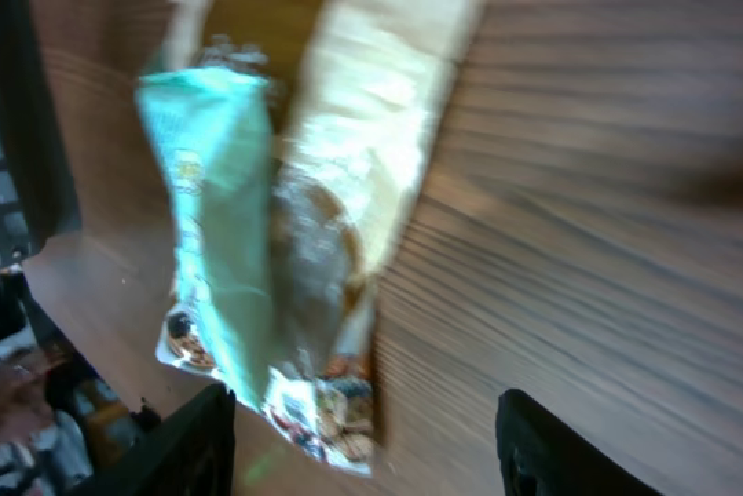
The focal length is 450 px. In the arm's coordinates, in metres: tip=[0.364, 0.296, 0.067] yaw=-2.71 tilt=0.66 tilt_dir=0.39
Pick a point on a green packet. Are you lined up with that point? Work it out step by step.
Green packet: pixel (202, 104)
Going straight down, the gripper lands at: (514, 282)
Error right in the picture ≈ -0.081 m
Error up in the picture ≈ 0.056 m
Picture right, in the arm's axes = (cos(yaw), sin(yaw)) = (cos(-2.71), sin(-2.71)) = (-0.908, -0.418)
Picture up, in the arm's axes = (-sin(yaw), cos(yaw)) = (0.418, -0.908)
Move = error right · picture right + error up · picture up = -0.081 · (-0.908, -0.418) + 0.056 · (0.418, -0.908) = (0.097, -0.017) m
Target = tip + move = (0.364, 0.296) + (0.097, -0.017) = (0.461, 0.279) m
Distance to move = √(0.097² + (-0.017)²) = 0.098 m
Lined up (within 0.02 m)? 0.098 ≥ 0.02, so no
